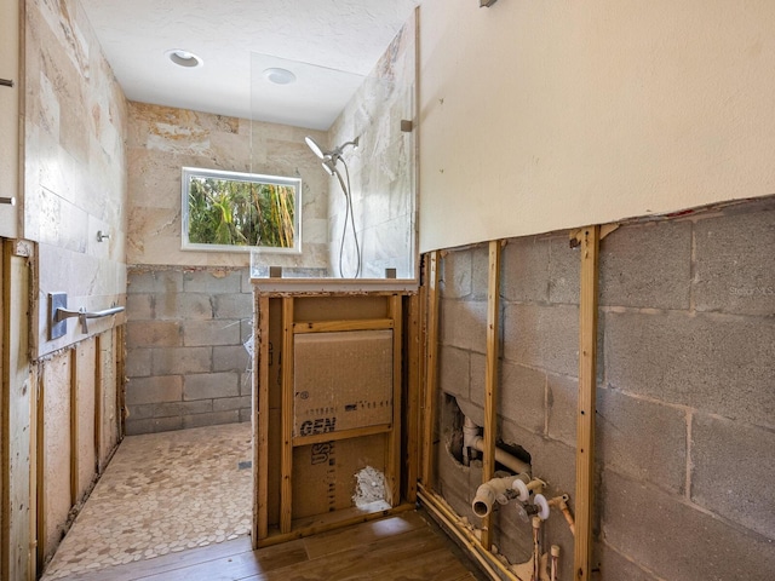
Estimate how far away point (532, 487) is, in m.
1.243
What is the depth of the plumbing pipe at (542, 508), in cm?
118.9
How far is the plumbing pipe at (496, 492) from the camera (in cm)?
128.8
